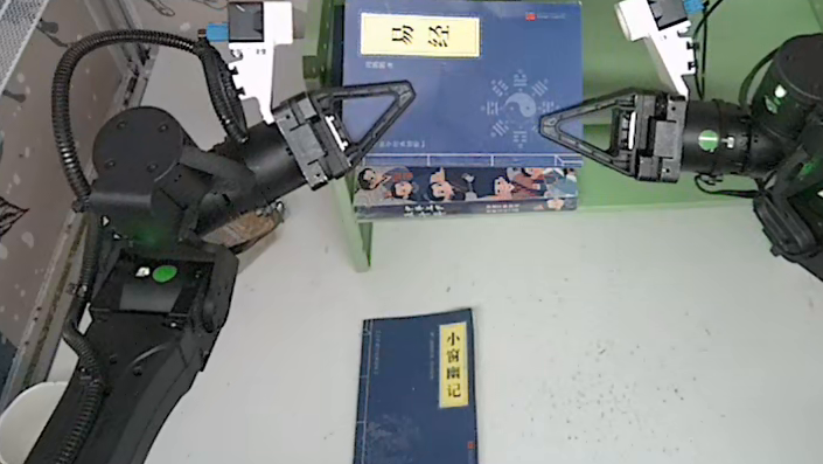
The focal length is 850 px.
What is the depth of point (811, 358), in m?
0.935
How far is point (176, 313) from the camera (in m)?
0.546
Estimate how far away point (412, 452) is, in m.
0.847
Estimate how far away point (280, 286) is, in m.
0.988
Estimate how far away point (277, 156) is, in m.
0.607
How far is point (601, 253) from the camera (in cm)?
99.6
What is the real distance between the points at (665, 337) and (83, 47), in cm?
66.0
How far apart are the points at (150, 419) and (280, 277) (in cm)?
48.4
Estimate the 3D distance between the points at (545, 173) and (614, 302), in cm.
18.7
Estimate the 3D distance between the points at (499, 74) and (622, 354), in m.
0.421
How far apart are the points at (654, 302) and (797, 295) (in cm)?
16.6
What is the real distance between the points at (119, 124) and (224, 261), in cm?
11.9
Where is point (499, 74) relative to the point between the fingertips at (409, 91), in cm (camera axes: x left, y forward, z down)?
-7.0, 0.2, -1.4
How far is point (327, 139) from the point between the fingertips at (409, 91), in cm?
7.7
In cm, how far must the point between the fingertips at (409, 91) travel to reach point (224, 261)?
18.3
